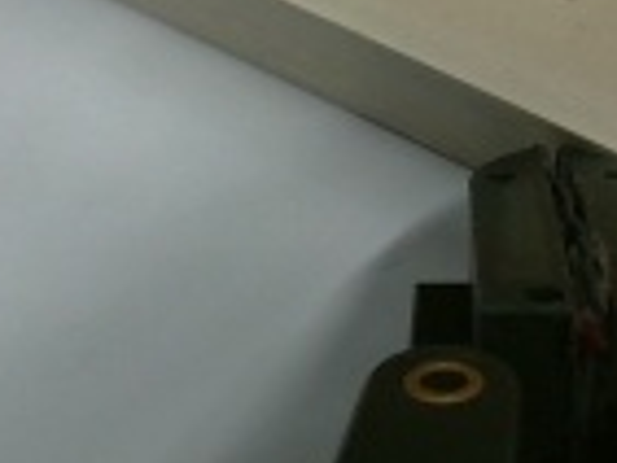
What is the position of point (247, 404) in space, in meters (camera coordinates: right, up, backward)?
(-0.008, -0.025, -0.139)

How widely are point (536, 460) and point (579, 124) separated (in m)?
0.053

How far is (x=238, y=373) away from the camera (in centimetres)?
14.1

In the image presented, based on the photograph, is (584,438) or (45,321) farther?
(45,321)

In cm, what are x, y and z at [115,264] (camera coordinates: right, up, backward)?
(-2.8, -0.5, -15.0)

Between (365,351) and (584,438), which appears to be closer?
(584,438)

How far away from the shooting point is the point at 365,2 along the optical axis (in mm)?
143

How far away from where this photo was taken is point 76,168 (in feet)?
0.515

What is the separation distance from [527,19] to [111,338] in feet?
0.249

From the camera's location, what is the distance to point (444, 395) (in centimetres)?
7.3

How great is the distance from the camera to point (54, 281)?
150 mm

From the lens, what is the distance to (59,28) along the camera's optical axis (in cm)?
16.8

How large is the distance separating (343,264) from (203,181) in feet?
0.086

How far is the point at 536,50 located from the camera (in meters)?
0.128

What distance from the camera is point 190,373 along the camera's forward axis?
0.142m

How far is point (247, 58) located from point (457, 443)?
10.6 cm

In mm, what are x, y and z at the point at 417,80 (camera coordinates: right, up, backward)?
(16, 22, -139)

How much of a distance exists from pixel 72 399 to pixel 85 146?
4.1cm

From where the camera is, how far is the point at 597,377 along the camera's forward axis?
0.080 metres
